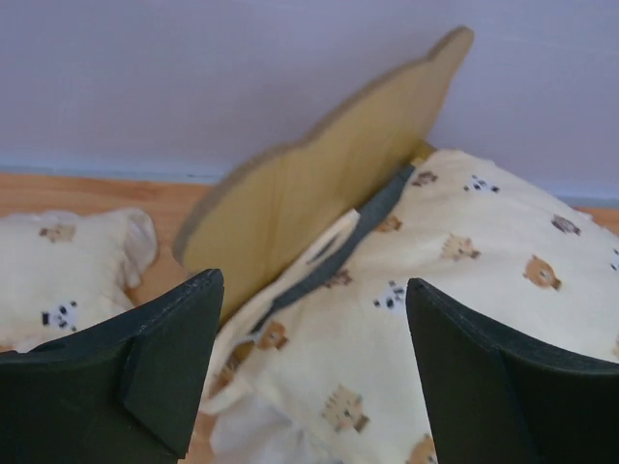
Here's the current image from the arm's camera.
Between the spot at pixel <187, 21> and the spot at pixel <328, 169>, the more distant from the lens is the spot at pixel <187, 21>.
Measured point to point, the spot at pixel <206, 52> and the spot at pixel <464, 260> are 32 cm apart.
The extra depth of the spot at pixel <162, 268> over the spot at pixel <206, 52> is 6 cm.
